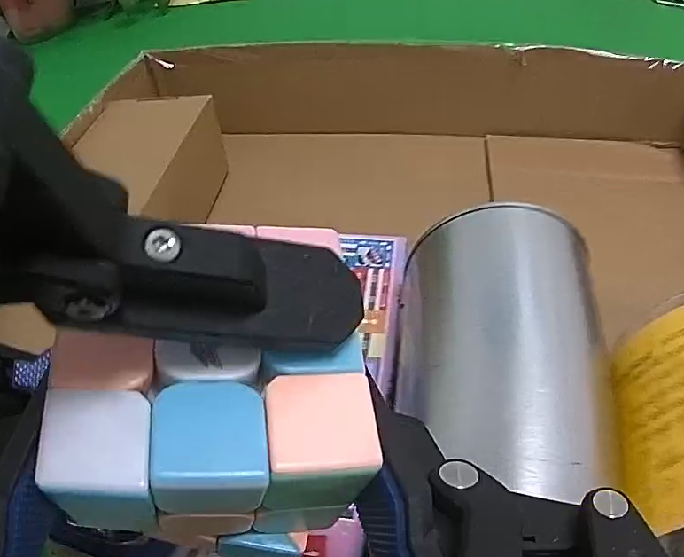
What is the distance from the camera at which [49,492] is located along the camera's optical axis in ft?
0.25

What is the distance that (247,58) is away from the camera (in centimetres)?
37.8

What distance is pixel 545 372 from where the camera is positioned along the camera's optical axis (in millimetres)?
167

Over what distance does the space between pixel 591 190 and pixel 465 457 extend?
25.4cm

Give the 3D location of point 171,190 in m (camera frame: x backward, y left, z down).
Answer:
(-0.292, 0.094, -0.049)

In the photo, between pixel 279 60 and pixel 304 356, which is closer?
pixel 304 356

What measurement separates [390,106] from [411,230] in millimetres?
114

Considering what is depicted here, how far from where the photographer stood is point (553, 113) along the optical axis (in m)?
0.37

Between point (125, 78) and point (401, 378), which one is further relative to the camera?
point (125, 78)

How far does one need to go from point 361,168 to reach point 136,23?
22.92 inches

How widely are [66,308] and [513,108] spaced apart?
37.0 centimetres

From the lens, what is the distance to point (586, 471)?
145mm

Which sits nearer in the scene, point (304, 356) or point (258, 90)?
point (304, 356)

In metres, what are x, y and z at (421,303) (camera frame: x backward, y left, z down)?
(-0.214, -0.031, 0.010)

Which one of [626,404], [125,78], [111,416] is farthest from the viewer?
[125,78]

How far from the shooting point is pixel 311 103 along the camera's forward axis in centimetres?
39.7

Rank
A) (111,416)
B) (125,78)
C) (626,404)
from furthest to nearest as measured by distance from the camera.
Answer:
1. (125,78)
2. (626,404)
3. (111,416)

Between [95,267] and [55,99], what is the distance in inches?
24.23

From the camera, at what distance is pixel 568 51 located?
0.34 meters

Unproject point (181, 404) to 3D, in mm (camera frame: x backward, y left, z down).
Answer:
(-89, 26, 22)

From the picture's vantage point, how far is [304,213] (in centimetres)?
34.6

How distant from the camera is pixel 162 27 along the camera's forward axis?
27.63 inches

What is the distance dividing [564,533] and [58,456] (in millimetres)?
84
